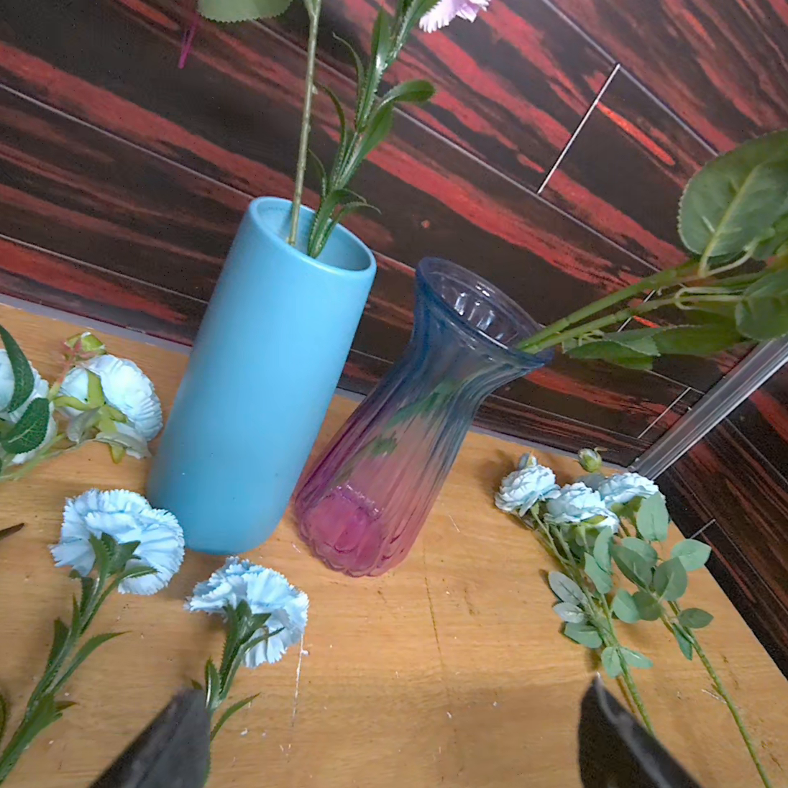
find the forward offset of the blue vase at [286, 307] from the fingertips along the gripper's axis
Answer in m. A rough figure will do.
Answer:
Close to 0.18 metres.
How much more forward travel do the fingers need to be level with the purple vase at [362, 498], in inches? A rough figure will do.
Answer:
9 inches in the pointing direction.
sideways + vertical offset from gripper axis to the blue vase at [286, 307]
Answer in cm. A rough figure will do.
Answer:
The alignment correction needed for the blue vase at [286, 307] in the gripper's own frame is 5 centimetres to the left and 3 centimetres up.
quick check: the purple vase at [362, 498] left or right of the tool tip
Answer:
Left, no doubt.
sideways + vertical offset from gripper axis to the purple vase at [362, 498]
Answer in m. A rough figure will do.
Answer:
Go 0.01 metres to the left and 0.11 metres down.
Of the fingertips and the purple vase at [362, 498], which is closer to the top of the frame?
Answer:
The purple vase at [362, 498] is nearer the top of the frame than the fingertips.
